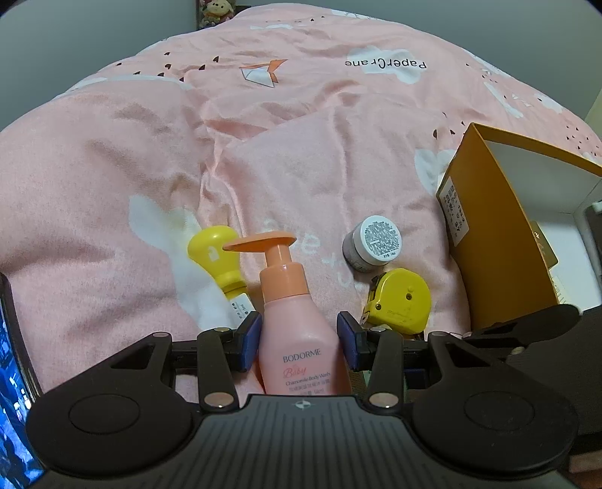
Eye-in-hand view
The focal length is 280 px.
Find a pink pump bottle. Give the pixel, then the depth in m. x=297, y=330, 0.131 m
